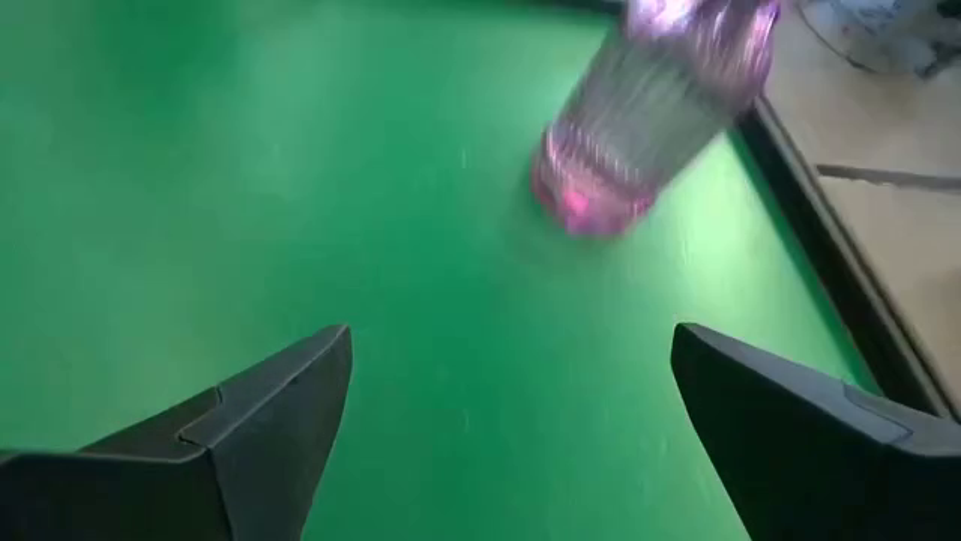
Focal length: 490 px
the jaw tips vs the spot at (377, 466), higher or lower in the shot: Higher
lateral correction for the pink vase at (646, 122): Right
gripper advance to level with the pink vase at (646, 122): 10.8 cm
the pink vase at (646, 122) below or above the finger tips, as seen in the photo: Above
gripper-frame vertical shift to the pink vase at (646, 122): Up 4.1 cm
